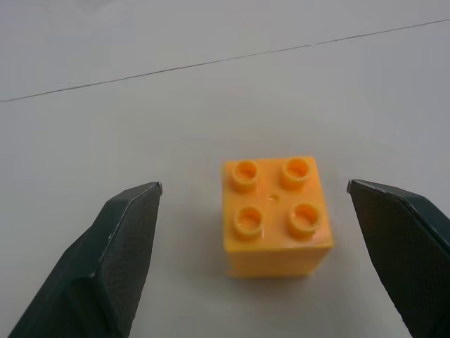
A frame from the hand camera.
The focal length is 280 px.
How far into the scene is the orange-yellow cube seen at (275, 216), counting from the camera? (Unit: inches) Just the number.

3.3

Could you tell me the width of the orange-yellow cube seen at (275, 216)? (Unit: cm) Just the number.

3.1

